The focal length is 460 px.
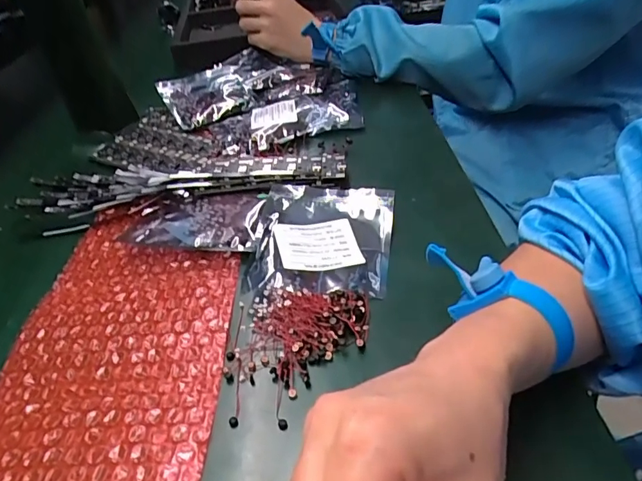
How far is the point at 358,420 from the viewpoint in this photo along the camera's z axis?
0.13m

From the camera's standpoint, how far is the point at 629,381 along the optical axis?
0.23 metres

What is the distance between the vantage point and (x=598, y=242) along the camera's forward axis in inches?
8.87

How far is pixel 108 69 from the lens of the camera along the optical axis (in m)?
0.52

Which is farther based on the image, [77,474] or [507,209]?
[507,209]

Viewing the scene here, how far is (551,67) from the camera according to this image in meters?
0.53

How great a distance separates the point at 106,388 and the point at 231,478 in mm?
96

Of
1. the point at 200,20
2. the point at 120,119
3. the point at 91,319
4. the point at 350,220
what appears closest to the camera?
the point at 91,319

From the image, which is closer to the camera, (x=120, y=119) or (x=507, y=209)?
(x=120, y=119)

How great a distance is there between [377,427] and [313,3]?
0.95 metres

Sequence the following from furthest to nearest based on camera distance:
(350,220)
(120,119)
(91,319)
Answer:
1. (120,119)
2. (350,220)
3. (91,319)

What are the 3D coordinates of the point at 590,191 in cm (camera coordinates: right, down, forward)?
(14.8, -2.7, 25.5)

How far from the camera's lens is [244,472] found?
0.755 feet

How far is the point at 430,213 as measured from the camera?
0.37m

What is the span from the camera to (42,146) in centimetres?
51.1

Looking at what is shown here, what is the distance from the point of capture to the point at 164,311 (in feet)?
1.02

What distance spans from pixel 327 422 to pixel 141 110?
0.54m

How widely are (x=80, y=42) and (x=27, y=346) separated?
34.9cm

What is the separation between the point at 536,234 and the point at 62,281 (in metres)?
0.33

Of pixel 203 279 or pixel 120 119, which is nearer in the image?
pixel 203 279

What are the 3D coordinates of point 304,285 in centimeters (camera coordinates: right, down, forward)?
(-1.1, 3.0, 30.8)

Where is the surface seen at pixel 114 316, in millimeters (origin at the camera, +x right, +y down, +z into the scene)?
(-138, 50, 310)

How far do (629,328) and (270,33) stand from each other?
1.709 feet
